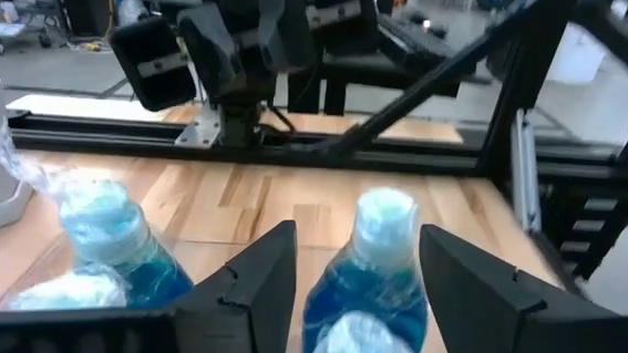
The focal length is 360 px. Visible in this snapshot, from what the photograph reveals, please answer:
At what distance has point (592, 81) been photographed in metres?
3.554

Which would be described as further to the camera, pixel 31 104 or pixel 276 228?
pixel 31 104

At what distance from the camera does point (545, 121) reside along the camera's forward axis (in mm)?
2654

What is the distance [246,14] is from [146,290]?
0.689 ft

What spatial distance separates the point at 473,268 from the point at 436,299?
0.065 feet

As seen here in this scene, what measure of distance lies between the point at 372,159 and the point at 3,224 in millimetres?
413

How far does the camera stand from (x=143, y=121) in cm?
55.0

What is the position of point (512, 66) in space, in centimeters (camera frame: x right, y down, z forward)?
(23.6, -13.0, 41.3)

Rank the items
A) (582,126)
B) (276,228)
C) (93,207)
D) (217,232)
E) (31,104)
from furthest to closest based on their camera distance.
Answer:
1. (582,126)
2. (31,104)
3. (217,232)
4. (93,207)
5. (276,228)

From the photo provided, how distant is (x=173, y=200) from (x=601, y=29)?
65.2 centimetres

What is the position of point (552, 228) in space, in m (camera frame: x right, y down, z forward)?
(0.354, 0.077, 0.513)

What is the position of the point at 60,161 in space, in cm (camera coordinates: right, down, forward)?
(-32.9, -2.0, 47.7)

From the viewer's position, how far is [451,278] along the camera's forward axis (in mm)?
82

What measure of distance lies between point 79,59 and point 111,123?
11.858 ft

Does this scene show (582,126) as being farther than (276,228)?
Yes

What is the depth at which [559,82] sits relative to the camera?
3.482 m

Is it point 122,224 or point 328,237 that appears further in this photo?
point 328,237

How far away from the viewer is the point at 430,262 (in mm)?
94

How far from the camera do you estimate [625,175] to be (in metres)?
0.480

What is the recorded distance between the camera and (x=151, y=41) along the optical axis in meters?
0.259

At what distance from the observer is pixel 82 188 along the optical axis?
0.152 m

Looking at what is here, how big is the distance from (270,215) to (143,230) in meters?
0.250

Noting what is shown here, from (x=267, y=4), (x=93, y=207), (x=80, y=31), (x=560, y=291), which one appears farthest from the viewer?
(x=80, y=31)
